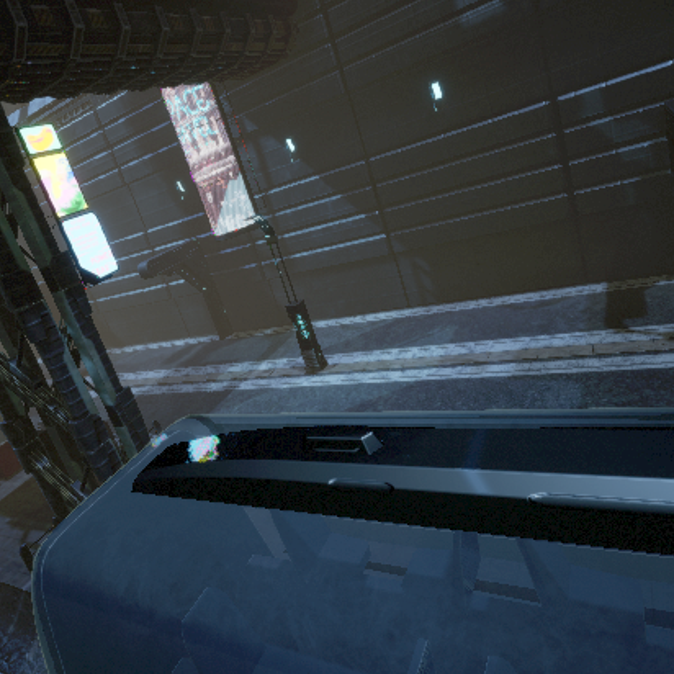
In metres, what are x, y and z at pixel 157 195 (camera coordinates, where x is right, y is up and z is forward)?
(-8.52, 6.72, 23.49)

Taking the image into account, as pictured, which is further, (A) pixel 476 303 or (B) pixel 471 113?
(A) pixel 476 303

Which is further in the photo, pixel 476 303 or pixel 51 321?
pixel 476 303

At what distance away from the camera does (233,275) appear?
2355 centimetres

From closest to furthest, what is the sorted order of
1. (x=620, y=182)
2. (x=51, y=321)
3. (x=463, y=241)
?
(x=51, y=321) → (x=620, y=182) → (x=463, y=241)

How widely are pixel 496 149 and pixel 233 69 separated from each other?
351 inches

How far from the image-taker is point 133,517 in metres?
4.61

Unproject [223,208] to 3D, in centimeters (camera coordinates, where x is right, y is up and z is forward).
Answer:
(-505, 565, 2214)

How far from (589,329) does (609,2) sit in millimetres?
8787

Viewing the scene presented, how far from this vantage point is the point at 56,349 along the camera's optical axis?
907 cm

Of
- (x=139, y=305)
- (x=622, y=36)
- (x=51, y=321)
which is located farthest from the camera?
(x=139, y=305)

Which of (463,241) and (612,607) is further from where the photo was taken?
(463,241)

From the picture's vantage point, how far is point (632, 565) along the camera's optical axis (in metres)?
4.11

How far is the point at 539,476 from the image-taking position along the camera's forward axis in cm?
259

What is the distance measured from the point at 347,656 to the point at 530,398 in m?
9.72

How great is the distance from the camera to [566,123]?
16212mm

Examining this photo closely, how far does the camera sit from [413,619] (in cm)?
436

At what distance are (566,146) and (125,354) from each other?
22.6 m

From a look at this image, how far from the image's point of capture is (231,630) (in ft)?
12.5

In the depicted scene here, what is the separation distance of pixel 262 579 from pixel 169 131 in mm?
20916

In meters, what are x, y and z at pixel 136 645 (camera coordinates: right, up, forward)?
(-1.78, -2.70, 4.54)

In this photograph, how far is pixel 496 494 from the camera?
2.64 meters

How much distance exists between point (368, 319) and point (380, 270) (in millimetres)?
1993
